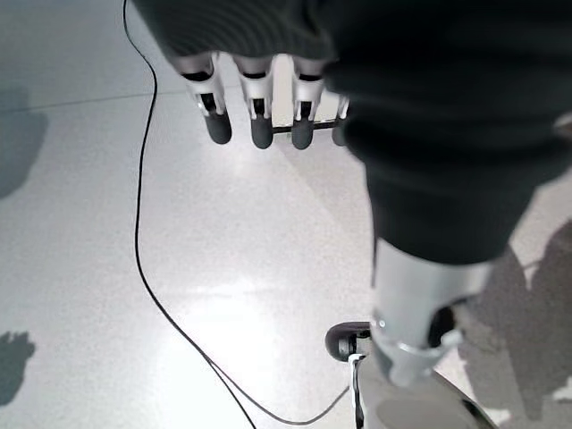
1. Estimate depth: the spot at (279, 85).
~53.4 centimeters
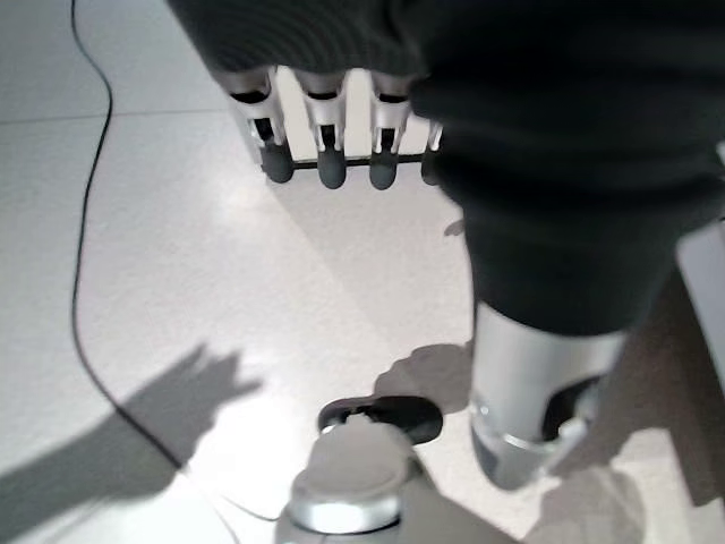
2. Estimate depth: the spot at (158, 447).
~52.6 centimeters
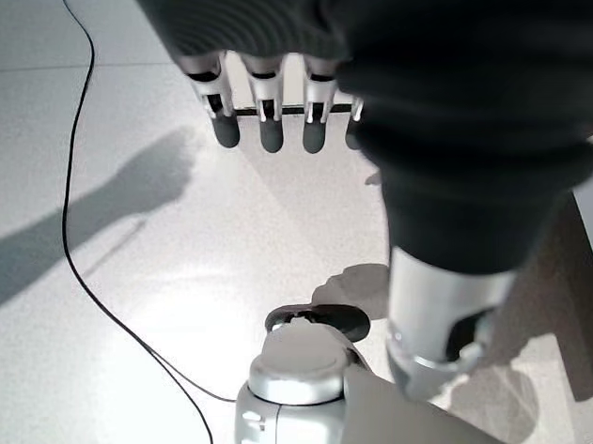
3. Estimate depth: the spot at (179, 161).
~64.4 centimeters
